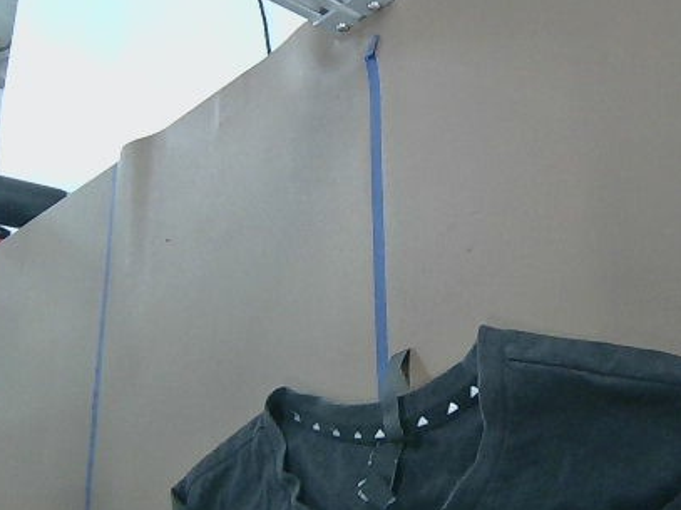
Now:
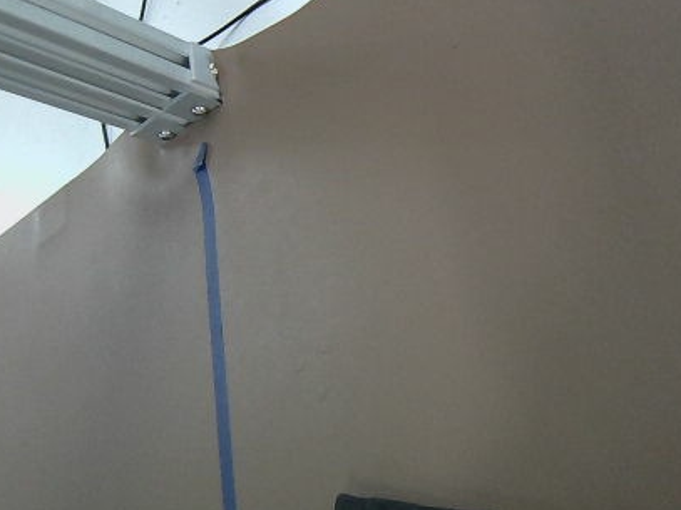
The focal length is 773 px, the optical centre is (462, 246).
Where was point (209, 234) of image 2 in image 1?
[375, 115]
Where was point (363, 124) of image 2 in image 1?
[522, 20]
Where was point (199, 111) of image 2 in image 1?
[374, 6]
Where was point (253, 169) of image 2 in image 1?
[418, 59]
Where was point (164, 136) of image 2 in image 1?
[341, 28]
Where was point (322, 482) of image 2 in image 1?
[463, 319]
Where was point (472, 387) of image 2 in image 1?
[603, 241]
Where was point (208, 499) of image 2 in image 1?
[363, 332]
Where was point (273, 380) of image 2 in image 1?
[426, 236]
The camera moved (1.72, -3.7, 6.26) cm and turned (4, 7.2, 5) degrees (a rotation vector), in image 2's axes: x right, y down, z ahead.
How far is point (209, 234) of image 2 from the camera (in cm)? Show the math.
Same point in image 1: (375, 115)
Lens distortion: small
Corrected for the turn = (375, 115) rotated by (-4, -7.2, -5) degrees = (267, 180)
Shift in x = 267 − 209 = 58 px
Pixels from centre = 267 − 462 = -195 px
Depth = (focal length × move right − pixels from centre × move ahead) / shift = (773 × 1.72 − (-195) × 6.26) / 58 = (1329.56 − (-1220.7)) / 58 = 2550.26 / 58 = 44.0 cm
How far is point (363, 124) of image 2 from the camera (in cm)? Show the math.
Same point in image 1: (522, 20)
Lens distortion: small
Corrected for the turn = (522, 20) rotated by (-4, -7.2, -5) degrees = (407, 77)
Shift in y = 77 − 124 = -47 px
Pixels from centre = 77 − 246 = -169 px
Depth = (focal length × move down − pixels from centre × move ahead) / shift = (773 × (-3.7) − (-169) × 6.26) / (-47) = (-2860.1 − (-1057.94)) / (-47) = -1802.16 / (-47) = 38.3 cm
